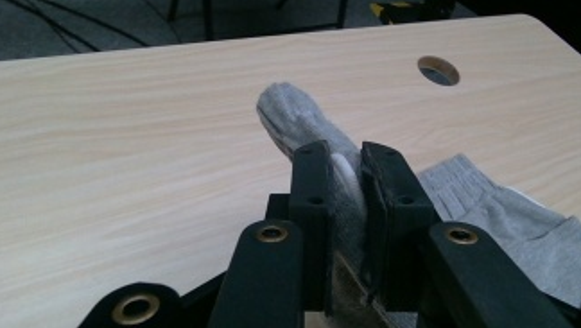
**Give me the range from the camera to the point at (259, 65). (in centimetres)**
37.2

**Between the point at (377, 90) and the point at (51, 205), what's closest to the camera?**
point at (51, 205)

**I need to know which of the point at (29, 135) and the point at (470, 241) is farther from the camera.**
point at (29, 135)

